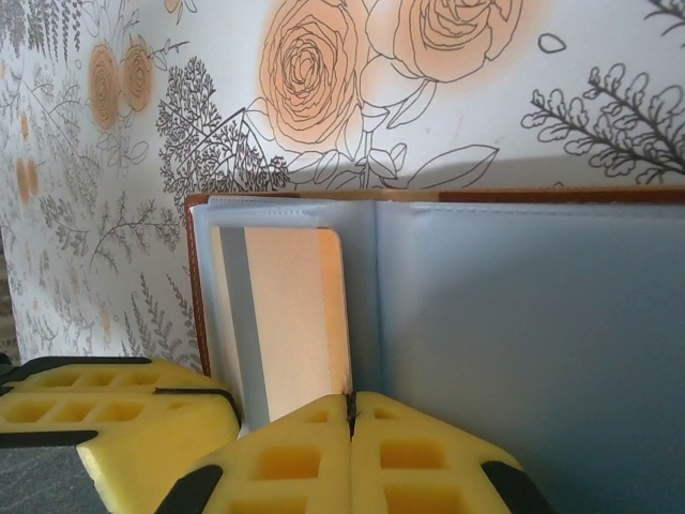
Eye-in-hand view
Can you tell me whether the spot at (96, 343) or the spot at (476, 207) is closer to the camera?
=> The spot at (476, 207).
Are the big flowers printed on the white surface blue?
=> No, they're orange
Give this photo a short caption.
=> Yellow gripper reaching over an open wallet
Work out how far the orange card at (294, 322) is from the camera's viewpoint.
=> 10.3 cm.
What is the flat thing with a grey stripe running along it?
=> A card
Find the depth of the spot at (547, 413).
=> 6.7 cm.
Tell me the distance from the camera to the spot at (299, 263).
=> 9.8 cm.
